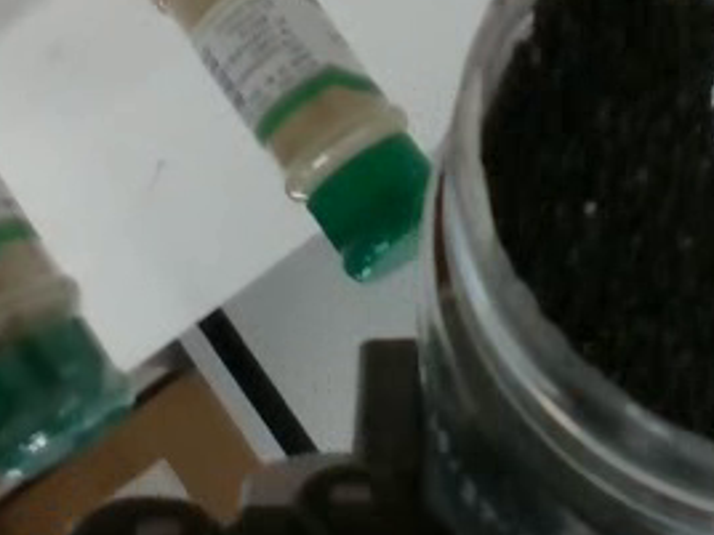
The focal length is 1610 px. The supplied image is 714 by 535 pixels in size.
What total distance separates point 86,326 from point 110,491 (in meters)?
0.962

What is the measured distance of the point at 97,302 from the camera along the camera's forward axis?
27.04 inches

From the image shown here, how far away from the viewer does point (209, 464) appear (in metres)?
1.294

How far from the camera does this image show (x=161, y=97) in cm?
51.7

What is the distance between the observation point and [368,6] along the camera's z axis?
1.847ft

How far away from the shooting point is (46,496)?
131.4 centimetres

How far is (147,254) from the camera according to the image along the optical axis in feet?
2.192

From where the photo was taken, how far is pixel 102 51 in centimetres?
45.9

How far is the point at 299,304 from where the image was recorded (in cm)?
98.9

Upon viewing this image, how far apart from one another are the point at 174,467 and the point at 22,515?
131 mm

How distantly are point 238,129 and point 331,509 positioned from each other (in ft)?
1.508

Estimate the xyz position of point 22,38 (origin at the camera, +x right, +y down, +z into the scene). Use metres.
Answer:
(-0.087, -0.060, 0.421)

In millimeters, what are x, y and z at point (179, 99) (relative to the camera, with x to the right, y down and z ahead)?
(-58, -55, 530)
